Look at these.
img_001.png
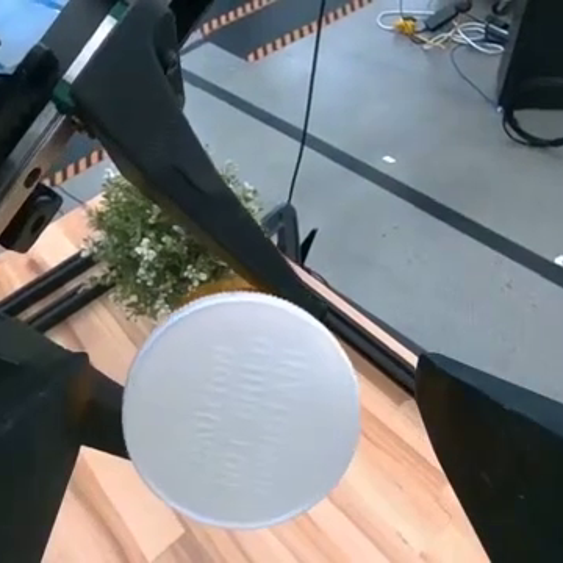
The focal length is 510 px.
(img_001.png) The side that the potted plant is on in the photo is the left.
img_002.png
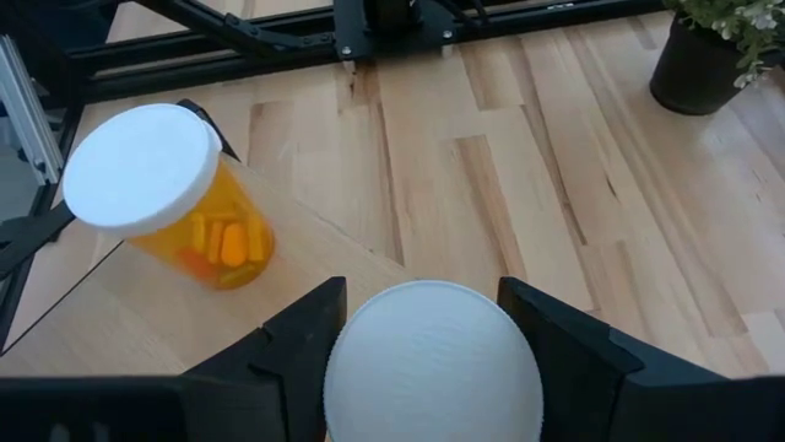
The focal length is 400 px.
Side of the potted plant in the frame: right.
